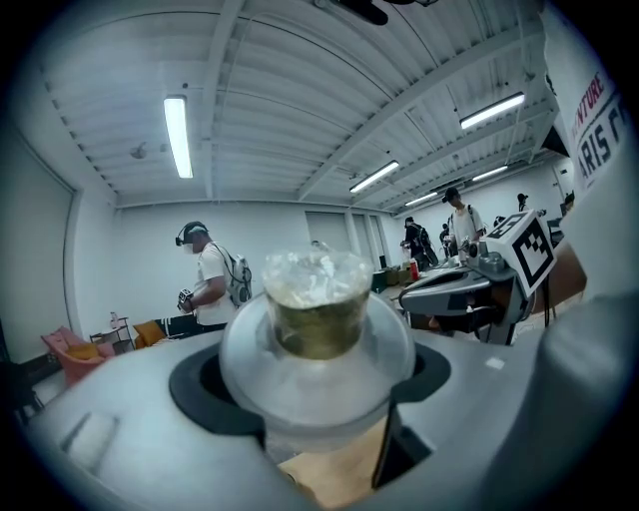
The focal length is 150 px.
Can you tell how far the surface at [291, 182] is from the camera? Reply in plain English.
The camera sees the surface at [291, 182] at a depth of 3.06m.
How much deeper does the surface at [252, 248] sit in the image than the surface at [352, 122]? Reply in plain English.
From the viewpoint, the surface at [252, 248] is farther than the surface at [352, 122] by approximately 1.30m.
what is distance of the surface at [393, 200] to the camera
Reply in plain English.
The depth of the surface at [393, 200] is 5.10m.
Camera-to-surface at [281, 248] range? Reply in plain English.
Looking through the camera, the surface at [281, 248] is about 3.36m away.
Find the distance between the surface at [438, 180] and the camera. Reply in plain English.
The estimated depth of the surface at [438, 180] from the camera is 3.78m.
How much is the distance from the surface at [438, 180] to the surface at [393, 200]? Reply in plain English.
The surface at [438, 180] and the surface at [393, 200] sit about 1.73m from each other.
